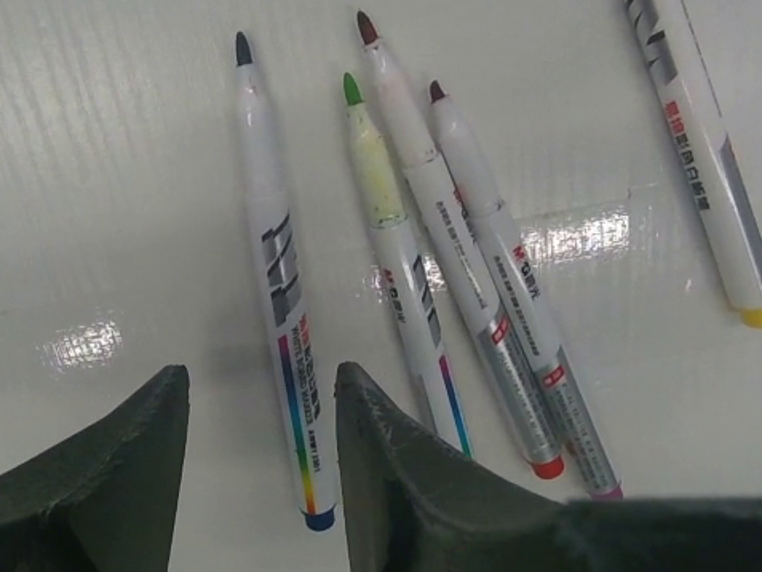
<question>How long is the pen located at (272, 237), measured along its longest visible side? Roughly is fine. Reply in plain English.</question>
<answer>Probably 131 millimetres.</answer>
<question>How wide should I open the fingers to get around the pen located at (272, 237)? Roughly is fine. Reply in plain English.</question>
<answer>Probably around 10 millimetres.</answer>
<question>Range to the pen located at (272, 237)? Roughly is fine. Reply in plain English.</question>
<answer>Roughly 147 millimetres.</answer>
